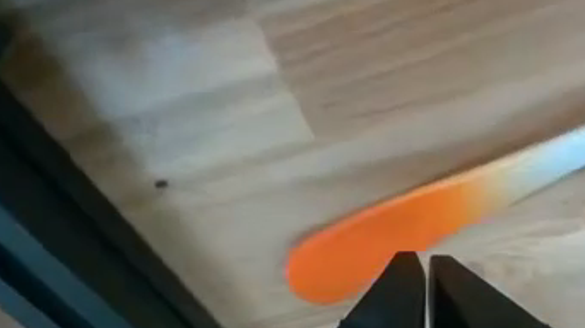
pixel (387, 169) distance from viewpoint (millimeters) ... 113
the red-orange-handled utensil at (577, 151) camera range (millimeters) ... 103
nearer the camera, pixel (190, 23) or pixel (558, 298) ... pixel (190, 23)
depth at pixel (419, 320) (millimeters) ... 75
